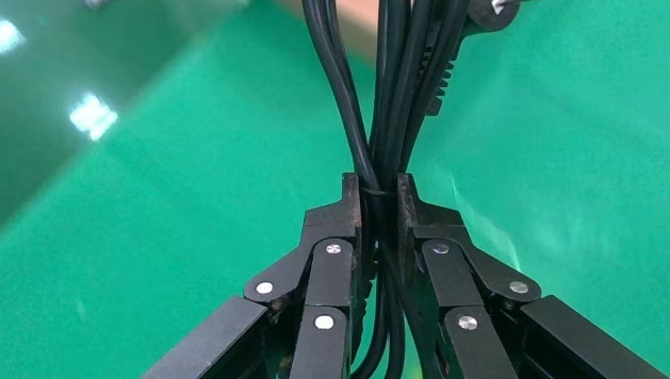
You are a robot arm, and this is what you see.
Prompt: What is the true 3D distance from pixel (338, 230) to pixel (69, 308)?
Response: 33.8 cm

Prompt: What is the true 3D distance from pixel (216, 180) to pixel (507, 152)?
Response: 23.9 cm

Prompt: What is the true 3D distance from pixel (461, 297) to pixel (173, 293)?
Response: 31.4 cm

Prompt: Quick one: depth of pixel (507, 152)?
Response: 35.9 cm

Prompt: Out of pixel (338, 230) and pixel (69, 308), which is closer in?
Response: Pixel (338, 230)

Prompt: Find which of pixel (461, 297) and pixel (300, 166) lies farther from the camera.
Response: Pixel (300, 166)

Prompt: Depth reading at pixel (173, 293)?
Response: 36.8 cm

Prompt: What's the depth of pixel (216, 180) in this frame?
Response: 39.6 cm

